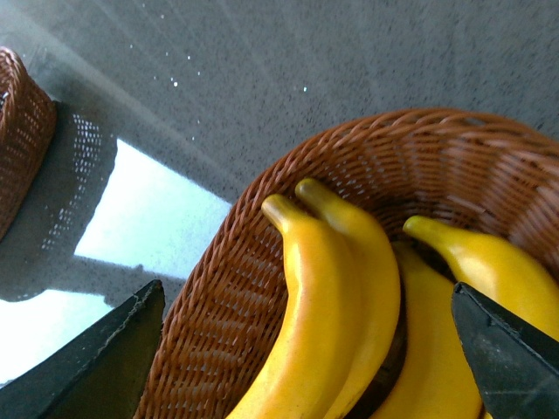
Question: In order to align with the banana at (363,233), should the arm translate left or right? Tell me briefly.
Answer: In this image, the banana at (363,233) sits on the gripper's right.

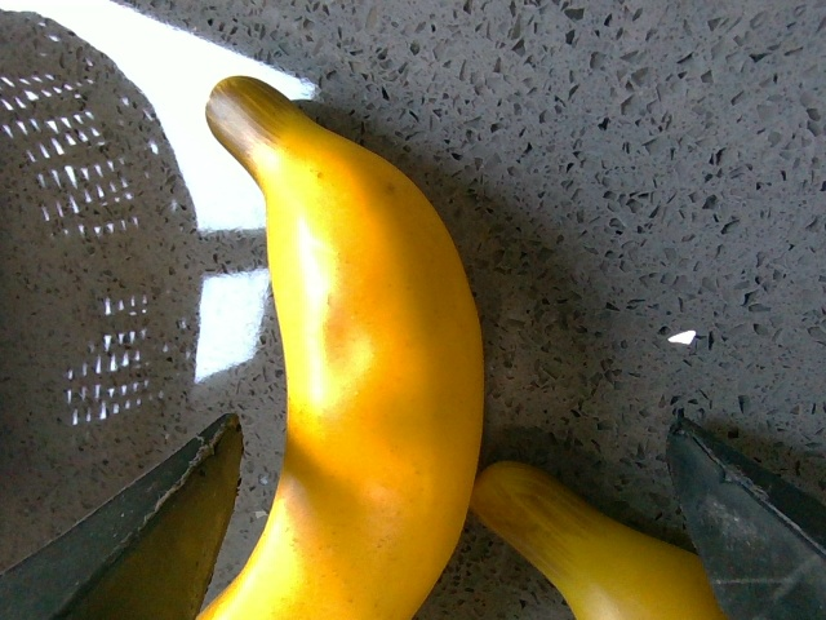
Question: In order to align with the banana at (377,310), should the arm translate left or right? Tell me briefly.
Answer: In this image, the banana at (377,310) sits on the gripper's left.

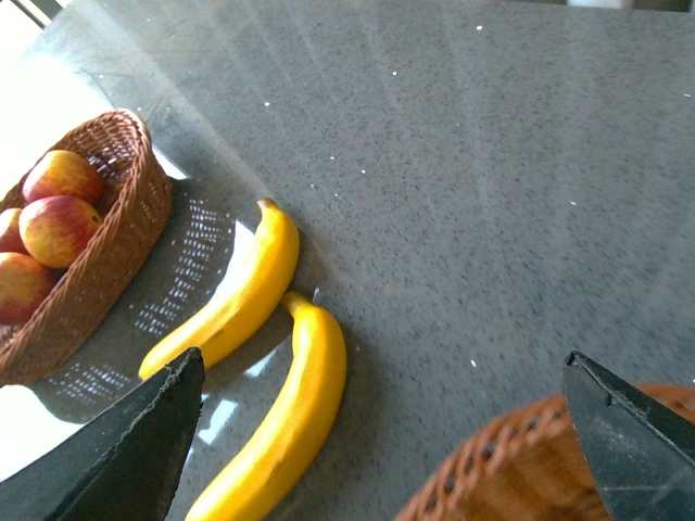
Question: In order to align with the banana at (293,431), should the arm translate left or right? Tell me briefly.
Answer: In this image, the banana at (293,431) sits on the gripper's left.

